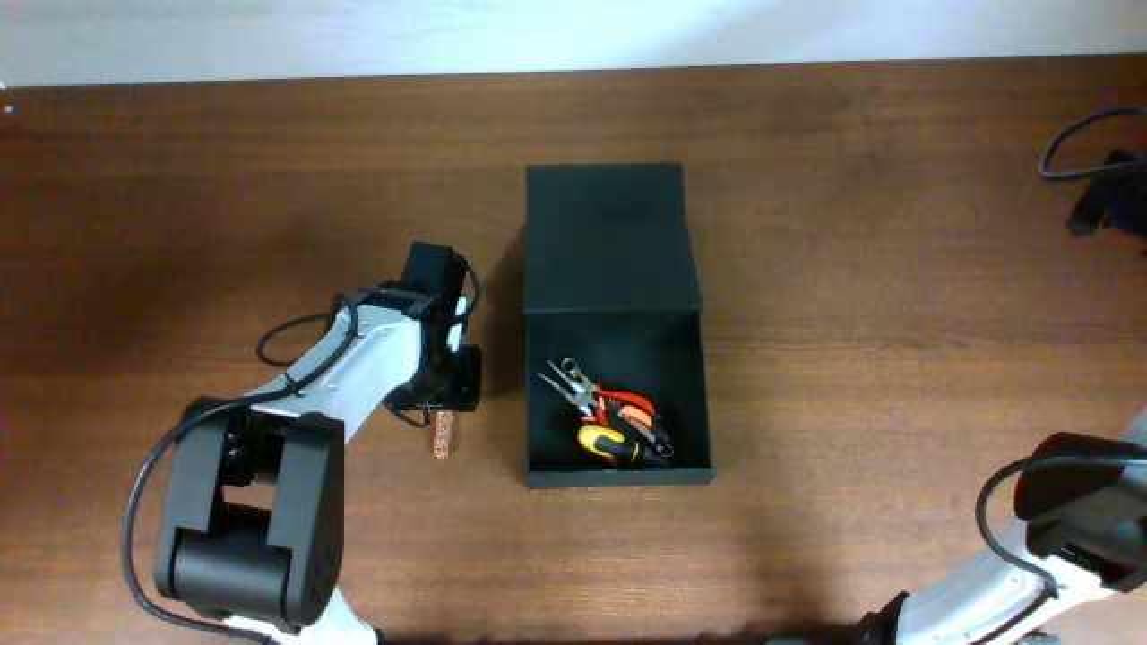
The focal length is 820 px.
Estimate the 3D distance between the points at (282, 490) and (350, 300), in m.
0.225
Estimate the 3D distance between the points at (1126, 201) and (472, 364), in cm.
58.4
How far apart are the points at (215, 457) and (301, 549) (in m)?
0.073
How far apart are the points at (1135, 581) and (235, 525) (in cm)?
54.4
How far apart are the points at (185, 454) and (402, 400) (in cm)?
36.5
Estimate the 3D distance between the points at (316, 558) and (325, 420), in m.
0.079
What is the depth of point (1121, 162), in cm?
63.6
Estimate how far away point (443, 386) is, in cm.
81.0
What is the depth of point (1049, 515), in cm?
49.2
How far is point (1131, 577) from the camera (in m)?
0.500
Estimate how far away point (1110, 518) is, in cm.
46.3
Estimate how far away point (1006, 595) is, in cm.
57.0
